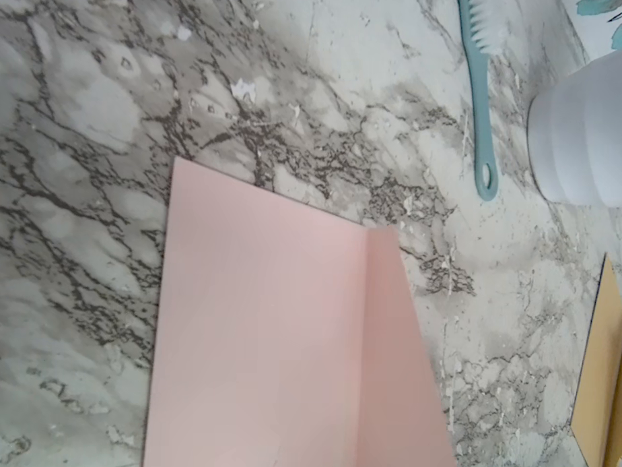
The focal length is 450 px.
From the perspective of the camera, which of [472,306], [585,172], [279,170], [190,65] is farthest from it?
[585,172]

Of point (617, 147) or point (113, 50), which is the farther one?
point (617, 147)

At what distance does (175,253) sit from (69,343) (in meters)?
0.04

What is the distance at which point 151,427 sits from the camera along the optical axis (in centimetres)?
13.8

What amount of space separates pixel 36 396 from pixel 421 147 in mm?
233

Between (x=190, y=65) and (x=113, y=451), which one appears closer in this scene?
(x=113, y=451)

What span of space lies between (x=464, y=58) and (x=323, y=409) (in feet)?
0.82

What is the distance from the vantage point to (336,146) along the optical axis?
0.729ft

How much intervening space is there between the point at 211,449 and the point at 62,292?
0.240 ft

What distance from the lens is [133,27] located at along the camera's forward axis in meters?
0.15

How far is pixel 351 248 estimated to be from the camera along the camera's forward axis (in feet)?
0.73

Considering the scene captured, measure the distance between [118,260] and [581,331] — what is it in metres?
0.48

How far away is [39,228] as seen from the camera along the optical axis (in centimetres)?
12.2

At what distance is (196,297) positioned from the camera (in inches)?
6.14

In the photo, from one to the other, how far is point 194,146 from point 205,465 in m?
0.11

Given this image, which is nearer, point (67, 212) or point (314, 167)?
point (67, 212)

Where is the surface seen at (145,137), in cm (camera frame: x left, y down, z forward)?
(5.6, -2.9, 14.9)

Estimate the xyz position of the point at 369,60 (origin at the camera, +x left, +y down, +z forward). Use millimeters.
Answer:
(-29, -83, 249)

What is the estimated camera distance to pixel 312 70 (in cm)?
21.5

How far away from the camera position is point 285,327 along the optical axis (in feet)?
0.61

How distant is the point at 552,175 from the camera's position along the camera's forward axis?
401mm

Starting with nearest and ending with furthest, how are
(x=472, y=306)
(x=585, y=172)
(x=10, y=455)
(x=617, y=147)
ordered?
1. (x=10, y=455)
2. (x=472, y=306)
3. (x=617, y=147)
4. (x=585, y=172)

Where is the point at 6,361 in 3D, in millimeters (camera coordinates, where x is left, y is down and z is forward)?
(82, 32, 111)
